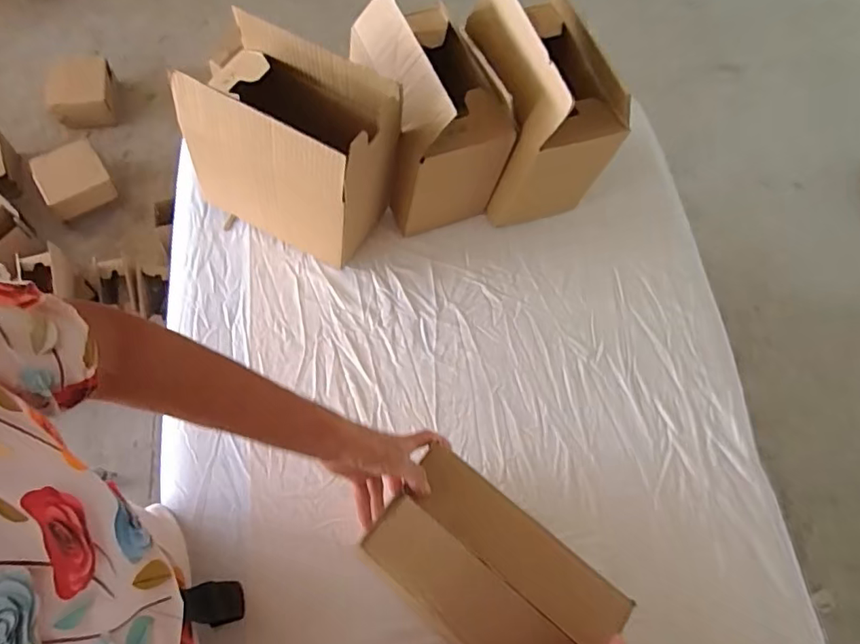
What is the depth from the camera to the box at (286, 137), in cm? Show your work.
Opposite edges: (170, 76), (389, 187)
Actual size across the view: about 31.5 cm
Size in pixels = sqrt((389 - 170)^2 + (187 - 76)^2) = 246 px
Focal length: about 530 px
Depth = focal length * actual size / size in pixels = 530 * 31.5 / 246 = 67.9 cm
